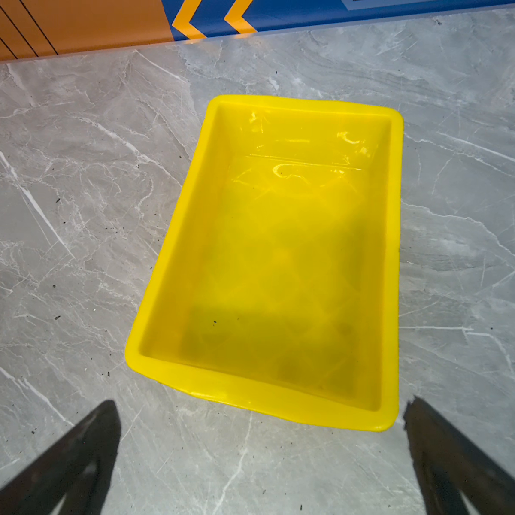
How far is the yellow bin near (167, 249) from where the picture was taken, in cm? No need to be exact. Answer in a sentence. The estimated depth of the yellow bin near (167, 249) from the camera is 23 cm.
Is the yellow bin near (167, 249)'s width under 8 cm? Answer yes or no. No.
